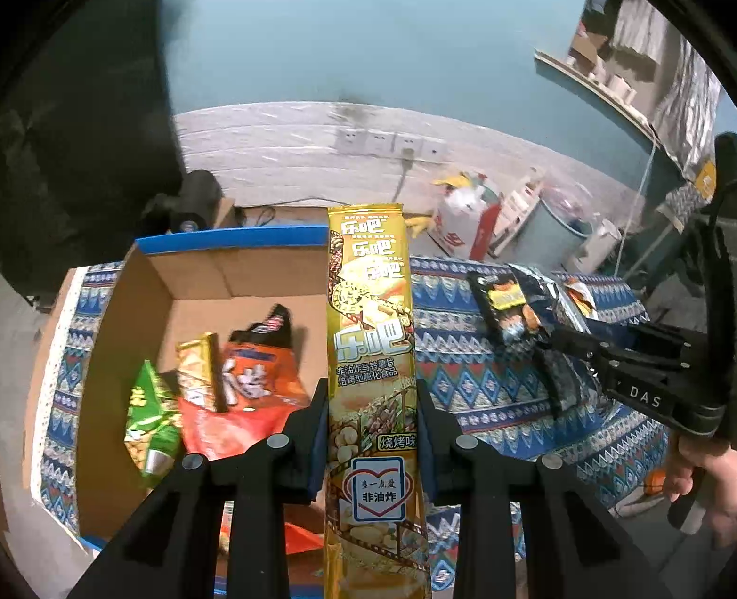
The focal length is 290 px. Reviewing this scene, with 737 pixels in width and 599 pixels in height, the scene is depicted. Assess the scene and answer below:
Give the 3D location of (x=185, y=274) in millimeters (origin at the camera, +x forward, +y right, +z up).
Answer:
(290, -214, 32)

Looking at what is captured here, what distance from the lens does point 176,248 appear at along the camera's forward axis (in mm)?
258

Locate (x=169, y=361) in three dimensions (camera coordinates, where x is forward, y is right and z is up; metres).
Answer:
(0.275, -0.234, -0.070)

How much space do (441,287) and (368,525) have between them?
0.326 m

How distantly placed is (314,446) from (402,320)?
0.190 ft

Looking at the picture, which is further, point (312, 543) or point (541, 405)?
point (541, 405)

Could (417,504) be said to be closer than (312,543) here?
Yes

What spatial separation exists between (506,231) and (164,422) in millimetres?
1024

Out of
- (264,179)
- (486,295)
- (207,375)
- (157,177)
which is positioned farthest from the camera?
(264,179)

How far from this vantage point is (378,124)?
71.9 cm

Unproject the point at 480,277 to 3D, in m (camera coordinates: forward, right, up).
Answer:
(0.370, 0.151, 0.031)

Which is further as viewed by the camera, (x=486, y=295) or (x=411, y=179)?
(x=411, y=179)

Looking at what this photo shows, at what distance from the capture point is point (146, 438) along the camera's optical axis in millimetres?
179

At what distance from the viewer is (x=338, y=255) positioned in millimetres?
123

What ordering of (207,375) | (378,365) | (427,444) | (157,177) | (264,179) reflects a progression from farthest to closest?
(264,179), (157,177), (207,375), (378,365), (427,444)

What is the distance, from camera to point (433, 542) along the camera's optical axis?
0.191 m

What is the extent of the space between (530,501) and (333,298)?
10.3 cm

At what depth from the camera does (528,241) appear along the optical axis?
0.915 m

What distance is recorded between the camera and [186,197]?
66.7 centimetres

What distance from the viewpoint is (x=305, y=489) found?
6.3cm

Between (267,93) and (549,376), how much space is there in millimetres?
885

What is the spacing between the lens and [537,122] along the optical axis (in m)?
0.673

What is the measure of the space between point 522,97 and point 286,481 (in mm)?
979
